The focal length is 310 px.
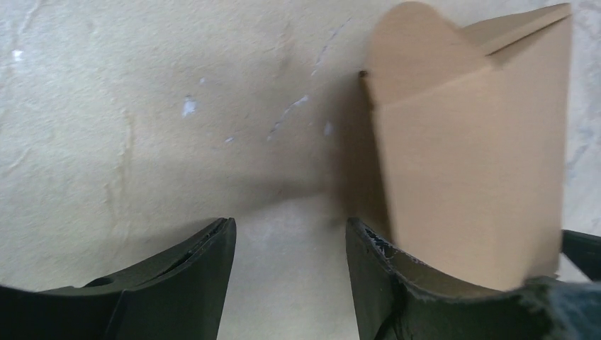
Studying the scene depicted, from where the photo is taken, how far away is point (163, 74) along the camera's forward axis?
0.410 feet

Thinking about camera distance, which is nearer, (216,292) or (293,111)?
(216,292)

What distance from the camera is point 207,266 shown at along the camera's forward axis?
0.340 ft

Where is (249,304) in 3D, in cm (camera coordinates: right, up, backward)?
(-3.2, -7.4, -17.1)

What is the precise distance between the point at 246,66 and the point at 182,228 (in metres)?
0.081

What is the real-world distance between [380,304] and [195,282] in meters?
0.056

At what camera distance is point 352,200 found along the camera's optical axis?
184 millimetres

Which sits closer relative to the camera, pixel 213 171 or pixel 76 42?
pixel 76 42

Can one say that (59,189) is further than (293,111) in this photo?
No

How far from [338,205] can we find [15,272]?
14.9 cm

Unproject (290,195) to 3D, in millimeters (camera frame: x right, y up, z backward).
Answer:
(-8, -12, -165)

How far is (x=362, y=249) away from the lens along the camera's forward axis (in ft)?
0.353

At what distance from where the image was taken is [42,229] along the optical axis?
120mm

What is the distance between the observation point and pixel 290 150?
158mm

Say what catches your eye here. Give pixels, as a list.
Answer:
- box (471, 156)

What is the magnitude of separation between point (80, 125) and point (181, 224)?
0.058 metres

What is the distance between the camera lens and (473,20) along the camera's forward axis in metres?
0.190

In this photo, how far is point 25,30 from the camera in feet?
0.342
